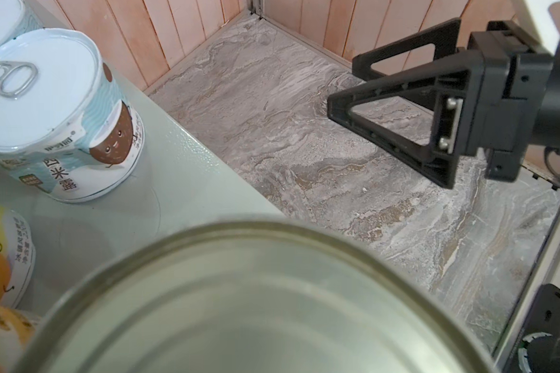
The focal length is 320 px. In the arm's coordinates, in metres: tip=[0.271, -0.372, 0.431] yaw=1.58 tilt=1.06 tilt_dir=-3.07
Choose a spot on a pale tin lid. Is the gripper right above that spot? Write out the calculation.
Pale tin lid: at (299, 329)
Spot straight below the gripper: (269, 367)
Error right in the image ≈ 0.017 m
Error up in the image ≈ 0.000 m
Image right, in the arm's axes = (cos(yaw), sin(yaw)) = (cos(1.58), sin(1.58)) = (-0.009, 1.000)
Image up, in the arm's axes = (-sin(yaw), cos(yaw)) = (-1.000, -0.009)
Move = error right × image right + error up × image up = 0.017 × (-0.009, 1.000) + 0.000 × (-1.000, -0.009) = (0.000, 0.017) m
Goal = tip + move = (0.271, -0.372) + (0.000, 0.017) = (0.271, -0.355) m
Length of the move = √(0.000² + 0.017²) = 0.017 m
Lined up (within 0.02 m)? 0.017 < 0.02, so yes
